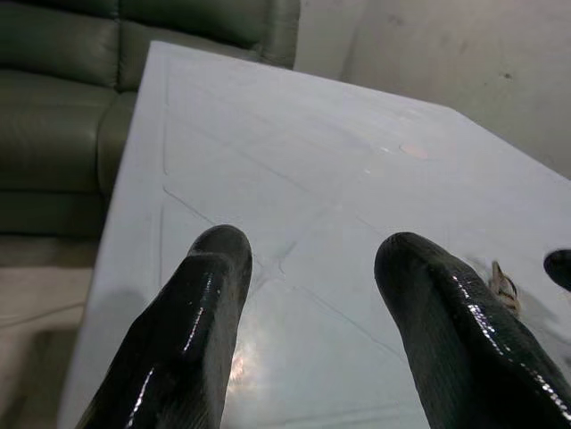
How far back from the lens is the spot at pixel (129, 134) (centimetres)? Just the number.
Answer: 33.6
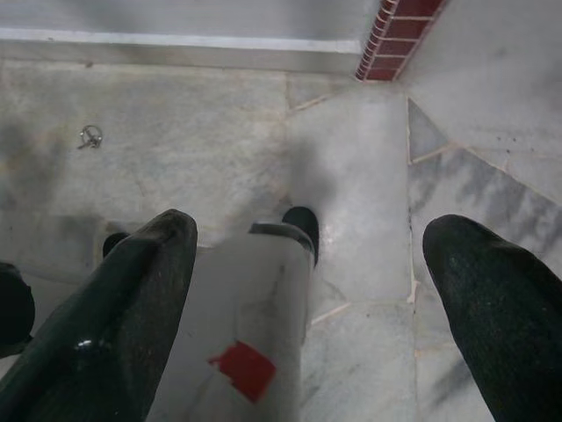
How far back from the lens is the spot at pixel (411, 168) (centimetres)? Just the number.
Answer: 61.9
